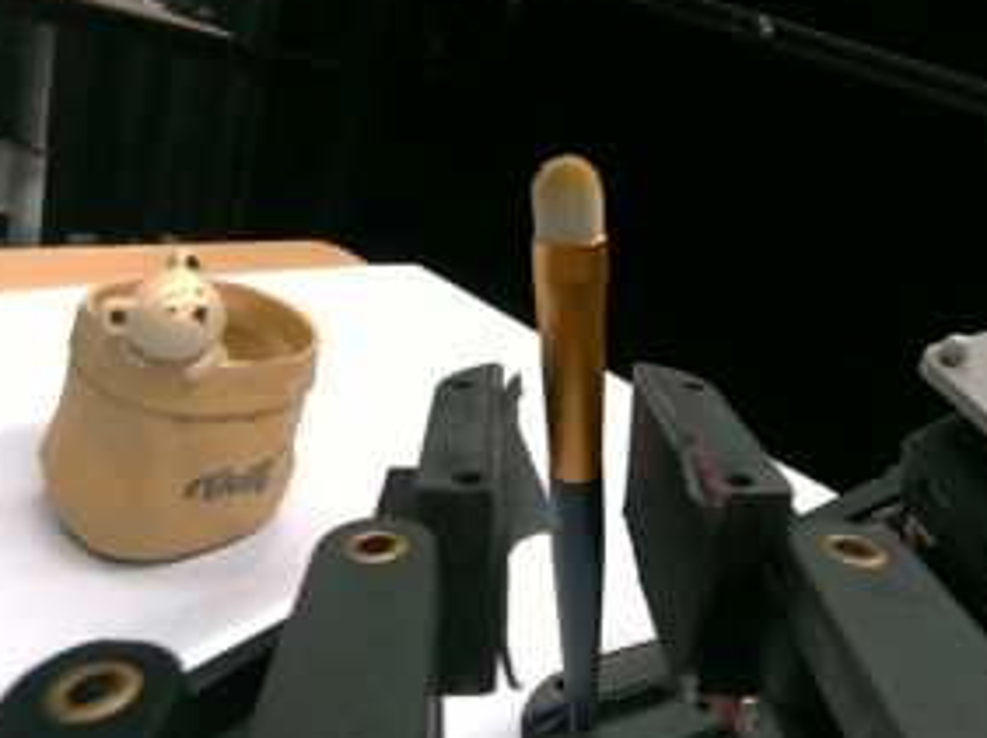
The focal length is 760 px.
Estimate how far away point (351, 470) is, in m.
0.350
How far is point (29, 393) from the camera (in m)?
0.321
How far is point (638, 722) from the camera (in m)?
0.157
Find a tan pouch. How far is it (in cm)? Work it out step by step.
Pixel: (180, 438)
Edge pixels: (64, 381), (294, 442)
Span in the image = √((294 − 64)² + (442 − 381)²) = 238 px
Real span ≈ 7.6 cm
Distance from the camera = focal length × real span ÷ span in the image = 760 × 7.6 ÷ 238 = 24.3 cm
